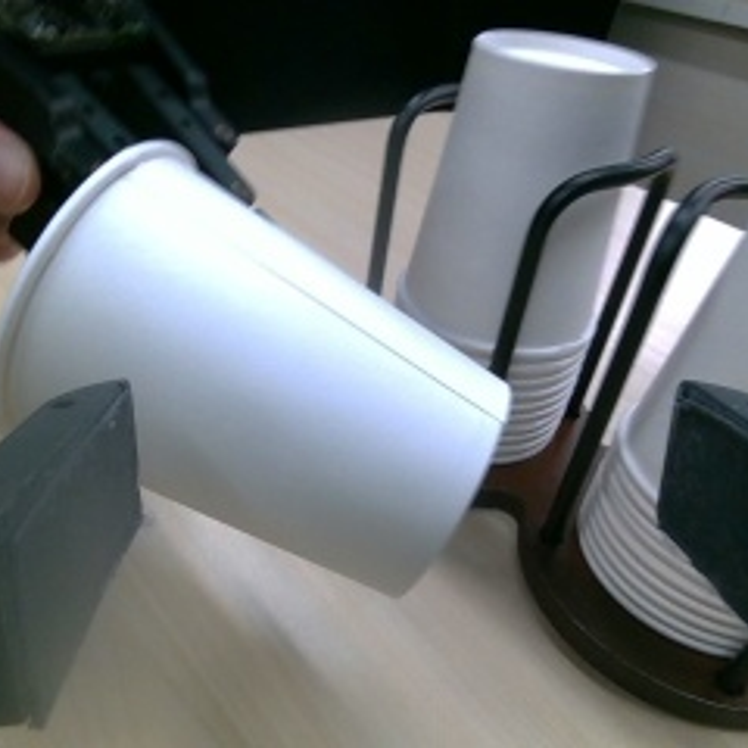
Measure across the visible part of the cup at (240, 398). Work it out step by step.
Actual size ≈ 6.2 cm
Edge pixels: (194, 507), (307, 247)
Size in the image = sqrt((307 - 194)^2 + (507 - 247)^2) = 283 px
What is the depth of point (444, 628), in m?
0.213
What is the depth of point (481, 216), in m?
0.213
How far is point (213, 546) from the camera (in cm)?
22.9
